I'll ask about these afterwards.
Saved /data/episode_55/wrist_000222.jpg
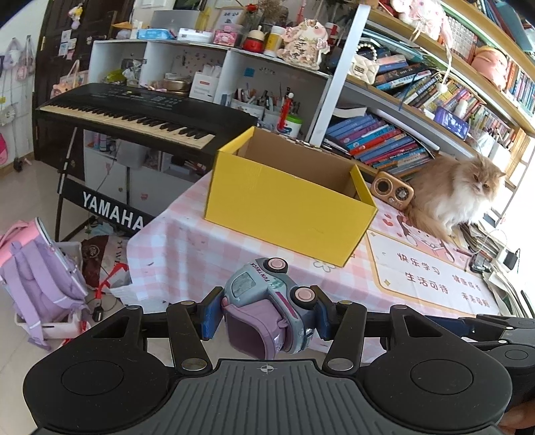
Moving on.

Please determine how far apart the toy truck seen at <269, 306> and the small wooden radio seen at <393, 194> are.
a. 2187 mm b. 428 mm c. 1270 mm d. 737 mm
d. 737 mm
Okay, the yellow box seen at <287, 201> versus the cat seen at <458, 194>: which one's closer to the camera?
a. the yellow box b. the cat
a. the yellow box
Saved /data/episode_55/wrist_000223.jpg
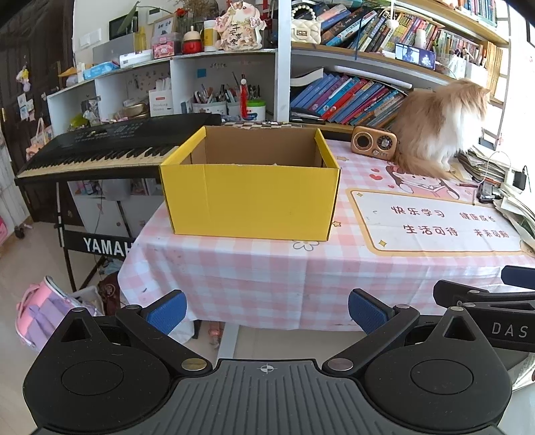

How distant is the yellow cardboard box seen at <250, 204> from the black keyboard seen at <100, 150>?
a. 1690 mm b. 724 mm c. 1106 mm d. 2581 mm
b. 724 mm
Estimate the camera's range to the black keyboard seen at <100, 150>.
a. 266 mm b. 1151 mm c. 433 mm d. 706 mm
d. 706 mm
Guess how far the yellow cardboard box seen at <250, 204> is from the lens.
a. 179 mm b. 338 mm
b. 338 mm
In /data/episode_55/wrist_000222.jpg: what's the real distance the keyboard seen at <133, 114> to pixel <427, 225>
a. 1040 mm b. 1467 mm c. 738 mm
a. 1040 mm
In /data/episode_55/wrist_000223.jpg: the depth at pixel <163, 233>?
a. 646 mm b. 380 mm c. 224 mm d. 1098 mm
b. 380 mm
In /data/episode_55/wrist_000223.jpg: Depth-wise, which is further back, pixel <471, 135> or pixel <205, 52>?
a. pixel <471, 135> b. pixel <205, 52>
b. pixel <205, 52>
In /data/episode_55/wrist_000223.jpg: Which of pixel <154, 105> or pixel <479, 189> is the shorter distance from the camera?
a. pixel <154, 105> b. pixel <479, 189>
b. pixel <479, 189>
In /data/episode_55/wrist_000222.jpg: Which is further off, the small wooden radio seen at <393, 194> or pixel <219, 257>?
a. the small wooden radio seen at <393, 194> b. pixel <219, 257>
a. the small wooden radio seen at <393, 194>
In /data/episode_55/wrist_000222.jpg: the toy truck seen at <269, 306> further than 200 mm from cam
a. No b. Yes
a. No
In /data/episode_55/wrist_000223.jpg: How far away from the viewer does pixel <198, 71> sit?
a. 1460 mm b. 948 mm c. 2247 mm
b. 948 mm
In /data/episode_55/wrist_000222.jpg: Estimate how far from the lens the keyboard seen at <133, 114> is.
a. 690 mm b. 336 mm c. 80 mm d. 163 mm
a. 690 mm
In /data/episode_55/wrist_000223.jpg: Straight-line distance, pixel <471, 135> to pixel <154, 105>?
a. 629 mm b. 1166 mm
b. 1166 mm
